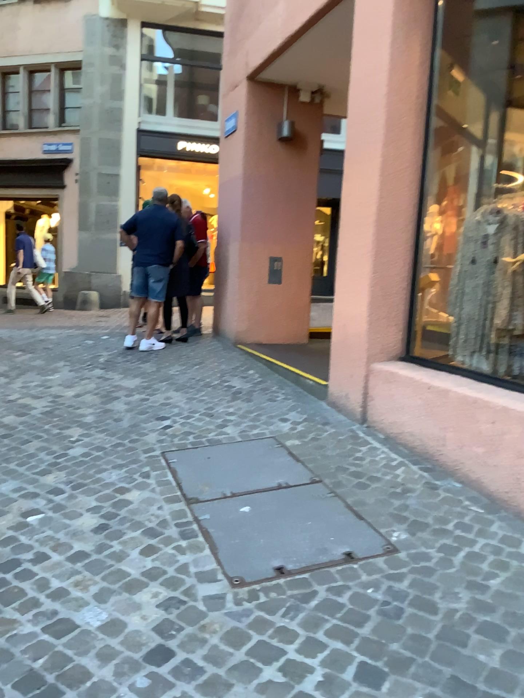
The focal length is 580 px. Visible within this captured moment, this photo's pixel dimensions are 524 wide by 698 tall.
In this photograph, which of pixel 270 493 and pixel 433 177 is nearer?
pixel 270 493

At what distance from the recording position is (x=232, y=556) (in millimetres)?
2277

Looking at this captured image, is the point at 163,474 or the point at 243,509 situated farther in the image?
the point at 163,474

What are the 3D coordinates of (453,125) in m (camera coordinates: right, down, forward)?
(1.24, -1.39, 3.73)

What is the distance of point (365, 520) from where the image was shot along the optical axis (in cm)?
255

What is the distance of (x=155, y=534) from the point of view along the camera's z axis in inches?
96.3

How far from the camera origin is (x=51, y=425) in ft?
12.5

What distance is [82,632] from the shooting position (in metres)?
1.84

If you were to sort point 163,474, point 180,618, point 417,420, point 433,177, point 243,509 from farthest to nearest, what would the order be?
point 433,177, point 417,420, point 163,474, point 243,509, point 180,618

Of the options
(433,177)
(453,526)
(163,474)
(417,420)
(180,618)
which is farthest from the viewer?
(433,177)

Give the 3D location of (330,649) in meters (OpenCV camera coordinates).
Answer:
(0.21, 0.93, 1.76)

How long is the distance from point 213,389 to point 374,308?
1.45m

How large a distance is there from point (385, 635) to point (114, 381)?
11.3ft

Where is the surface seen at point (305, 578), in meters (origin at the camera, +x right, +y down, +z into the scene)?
(0.17, 0.87, 2.14)

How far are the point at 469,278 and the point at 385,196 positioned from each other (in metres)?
0.76

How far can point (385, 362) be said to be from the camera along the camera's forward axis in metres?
3.78

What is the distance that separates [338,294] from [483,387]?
4.59 ft

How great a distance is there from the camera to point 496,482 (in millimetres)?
2723

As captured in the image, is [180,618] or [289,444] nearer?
[180,618]

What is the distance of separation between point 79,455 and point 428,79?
3108 mm

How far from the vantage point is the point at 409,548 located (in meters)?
2.33

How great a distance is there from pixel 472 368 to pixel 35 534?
2.66 m

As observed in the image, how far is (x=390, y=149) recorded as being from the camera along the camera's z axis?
146 inches
